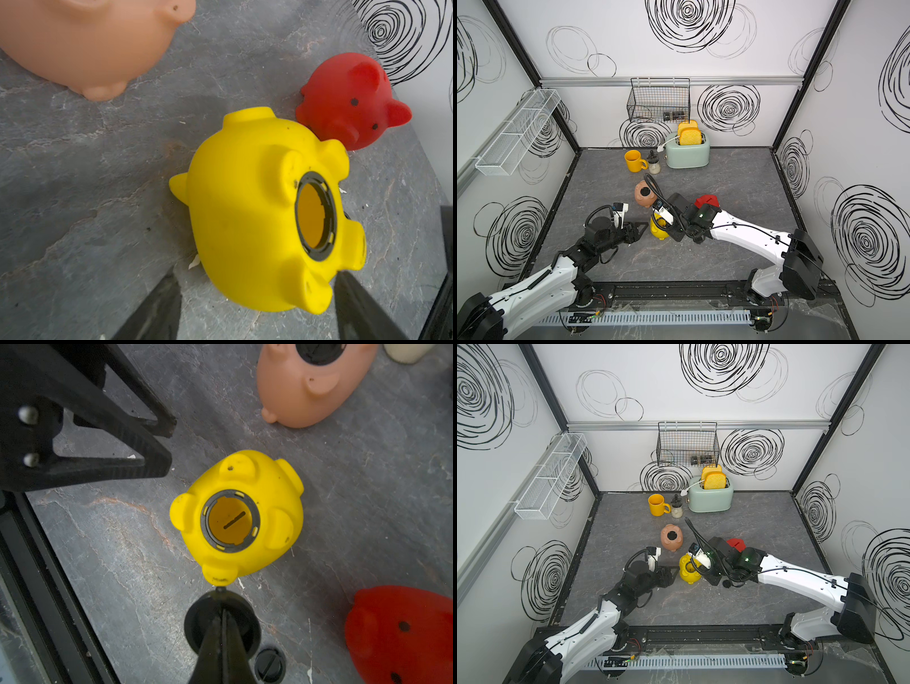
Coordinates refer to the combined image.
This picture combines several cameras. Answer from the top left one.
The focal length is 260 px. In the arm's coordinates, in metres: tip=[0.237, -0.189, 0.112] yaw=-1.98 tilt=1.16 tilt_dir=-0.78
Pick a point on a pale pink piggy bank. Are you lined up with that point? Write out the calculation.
Pale pink piggy bank: at (44, 7)
Where the gripper would land if lowered vertically: (147, 291)
Gap right in the image ≈ -0.093 m
Gap up in the image ≈ 0.094 m
Image right, in the arm's axes = (cos(yaw), sin(yaw)) = (cos(-1.98), sin(-1.98)) = (-0.398, -0.917)
Image up, in the arm's axes = (-sin(yaw), cos(yaw)) = (0.917, -0.398)
Move = gap right · image right + gap up · image up = -0.093 · (-0.398, -0.917) + 0.094 · (0.917, -0.398) = (0.123, 0.048) m
New position = tip + move = (0.237, -0.189) + (0.123, 0.048) = (0.360, -0.141) m
Distance to move = √(0.123² + 0.048²) = 0.132 m
Lined up (within 0.02 m)? 0.132 ≥ 0.02, so no
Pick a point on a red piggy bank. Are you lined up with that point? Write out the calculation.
Red piggy bank: at (346, 102)
Where the gripper would land if lowered vertically: (147, 291)
Gap right in the image ≈ 0.151 m
Gap up in the image ≈ 0.167 m
Image right, in the arm's axes = (cos(yaw), sin(yaw)) = (cos(-1.98), sin(-1.98)) = (-0.398, -0.917)
Image up, in the arm's axes = (-sin(yaw), cos(yaw)) = (0.917, -0.398)
Move = gap right · image right + gap up · image up = 0.151 · (-0.398, -0.917) + 0.167 · (0.917, -0.398) = (0.093, -0.205) m
New position = tip + move = (0.237, -0.189) + (0.093, -0.205) = (0.330, -0.394) m
Distance to move = √(0.093² + (-0.205)²) = 0.225 m
Lined up (within 0.02 m)? 0.225 ≥ 0.02, so no
